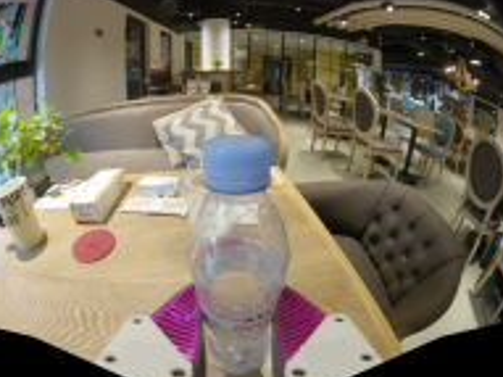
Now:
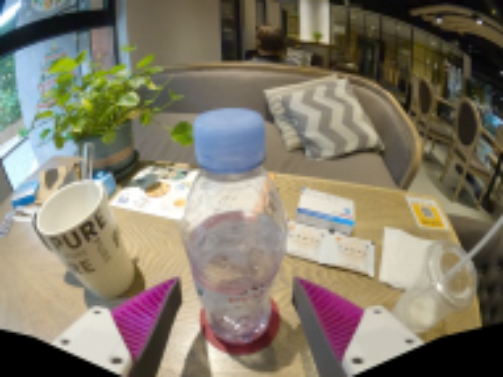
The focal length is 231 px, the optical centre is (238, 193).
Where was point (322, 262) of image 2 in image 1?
[149, 212]
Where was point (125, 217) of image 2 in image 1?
[40, 212]
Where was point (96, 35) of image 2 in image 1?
[20, 85]
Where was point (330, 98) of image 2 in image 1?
[205, 117]
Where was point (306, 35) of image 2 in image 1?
[207, 64]
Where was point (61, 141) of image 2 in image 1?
[1, 169]
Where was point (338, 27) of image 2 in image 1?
[240, 51]
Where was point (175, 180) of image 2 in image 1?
[71, 189]
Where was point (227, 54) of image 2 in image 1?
[133, 93]
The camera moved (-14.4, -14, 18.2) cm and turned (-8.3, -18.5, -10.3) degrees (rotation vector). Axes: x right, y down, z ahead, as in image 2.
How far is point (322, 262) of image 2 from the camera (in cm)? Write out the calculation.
Match in image 1: (149, 212)
Lens distortion: too large to triangulate
Depth: about 28.7 cm
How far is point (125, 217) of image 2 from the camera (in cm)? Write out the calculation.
Match in image 1: (40, 212)
Lens distortion: too large to triangulate
Depth: about 36.8 cm
